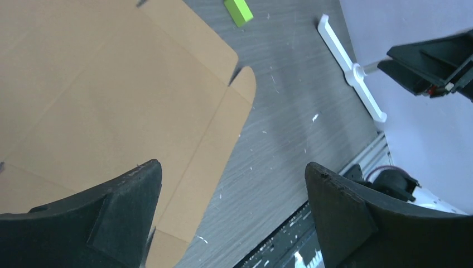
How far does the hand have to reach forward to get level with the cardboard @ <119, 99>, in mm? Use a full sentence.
Looking down the gripper's axis, the fingertips are behind the cardboard @ <119, 99> by 157 millimeters.

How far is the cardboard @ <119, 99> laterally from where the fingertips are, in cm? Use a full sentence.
The TCP must translate sideways to align with the cardboard @ <119, 99>, by 15.1 centimeters to the left.

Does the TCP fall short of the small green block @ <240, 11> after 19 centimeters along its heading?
yes

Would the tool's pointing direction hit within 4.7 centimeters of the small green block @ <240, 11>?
no

